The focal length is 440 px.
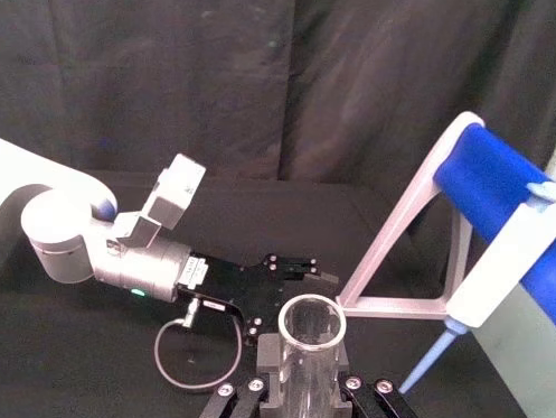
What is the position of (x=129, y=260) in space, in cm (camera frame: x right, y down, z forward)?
(-13.6, 4.7, 39.8)

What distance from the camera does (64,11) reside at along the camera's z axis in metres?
0.658

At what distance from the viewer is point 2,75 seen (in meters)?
0.703

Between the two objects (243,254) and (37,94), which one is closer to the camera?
(243,254)

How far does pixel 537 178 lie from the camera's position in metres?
0.356

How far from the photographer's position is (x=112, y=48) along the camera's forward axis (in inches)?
27.24

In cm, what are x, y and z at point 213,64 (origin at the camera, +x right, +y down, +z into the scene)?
(-10.7, -23.7, 71.9)

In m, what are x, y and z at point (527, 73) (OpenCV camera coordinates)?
(0.408, -0.222, 0.726)

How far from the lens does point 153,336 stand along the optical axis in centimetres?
49.2

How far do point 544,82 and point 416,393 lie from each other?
21.86 inches

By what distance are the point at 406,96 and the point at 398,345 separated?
0.437 m

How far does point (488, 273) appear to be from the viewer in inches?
12.86

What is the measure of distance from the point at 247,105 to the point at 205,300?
44.2cm

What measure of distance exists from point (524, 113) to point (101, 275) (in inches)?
28.19

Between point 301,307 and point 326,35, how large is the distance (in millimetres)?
636

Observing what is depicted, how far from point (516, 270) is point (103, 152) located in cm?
69.4

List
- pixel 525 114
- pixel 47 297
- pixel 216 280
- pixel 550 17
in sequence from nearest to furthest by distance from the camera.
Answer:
pixel 216 280, pixel 47 297, pixel 550 17, pixel 525 114

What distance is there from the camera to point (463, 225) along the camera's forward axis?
0.511 meters

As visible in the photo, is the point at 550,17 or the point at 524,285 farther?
the point at 550,17

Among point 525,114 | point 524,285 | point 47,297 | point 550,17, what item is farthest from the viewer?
point 525,114

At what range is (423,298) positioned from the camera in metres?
0.626

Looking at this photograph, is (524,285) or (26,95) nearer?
(524,285)

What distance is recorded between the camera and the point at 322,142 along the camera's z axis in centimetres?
81.7
